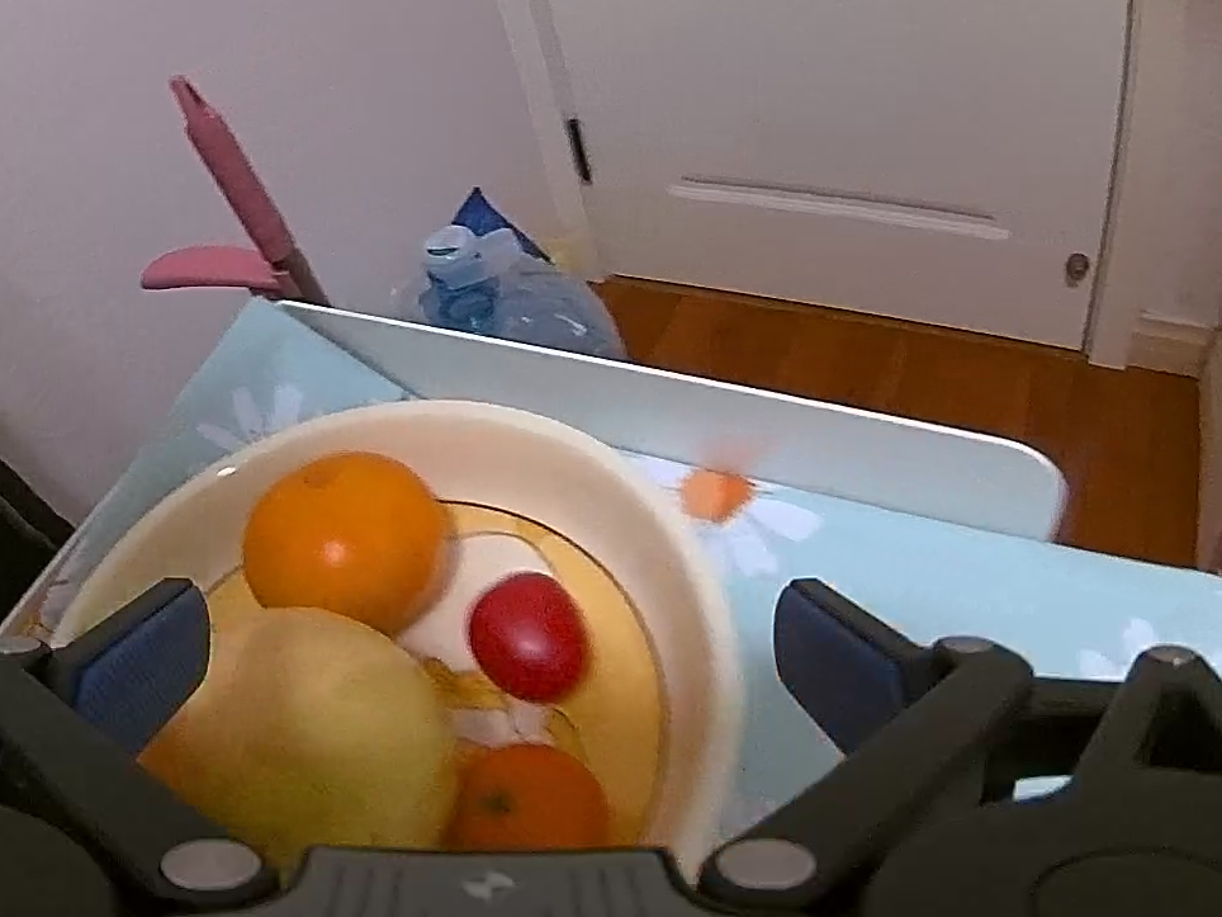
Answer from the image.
The 3D distance between the small mandarin at (x=526, y=798) and the big apple at (x=317, y=748) comes to 0.052m.
The true width of the small red fruit is 0.029m.
Weighing the small red fruit against the big apple for camera distance, the nearer is the big apple.
The small mandarin appears at a camera distance of 0.195m.
